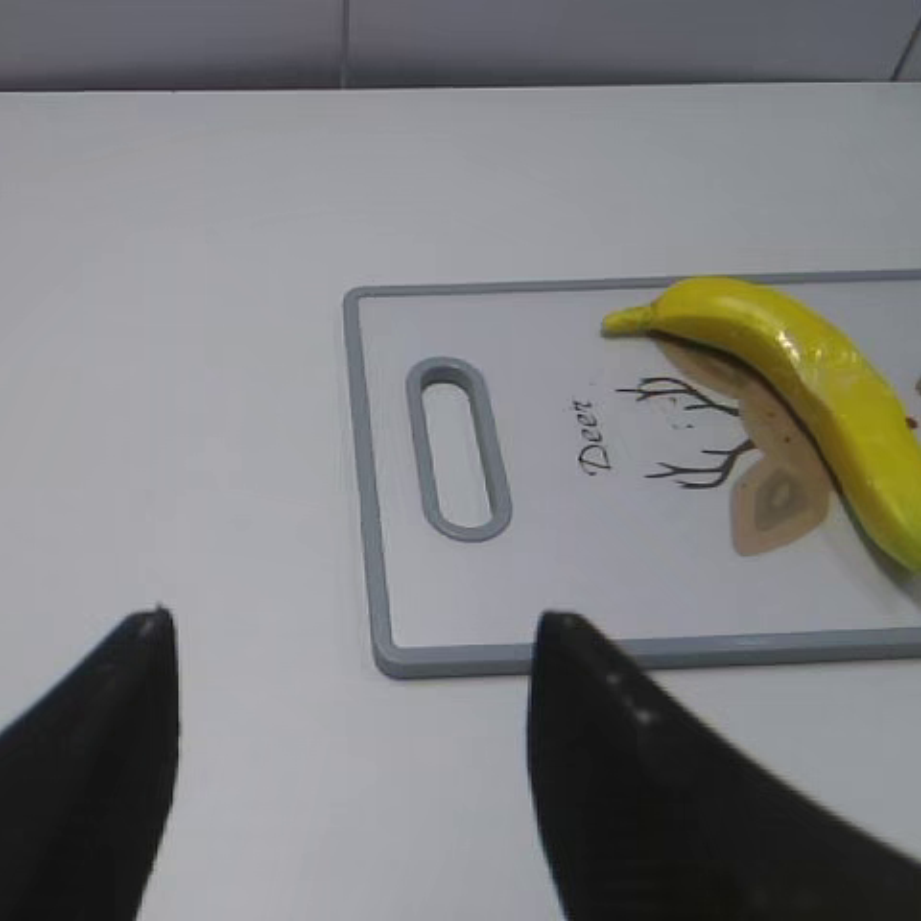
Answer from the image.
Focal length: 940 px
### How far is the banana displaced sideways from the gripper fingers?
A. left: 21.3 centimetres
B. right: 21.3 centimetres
B

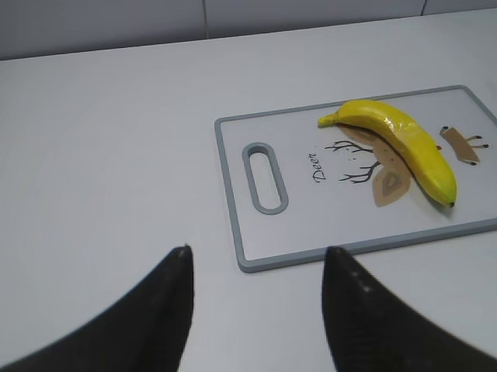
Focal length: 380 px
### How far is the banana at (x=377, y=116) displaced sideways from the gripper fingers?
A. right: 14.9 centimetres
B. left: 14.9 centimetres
A

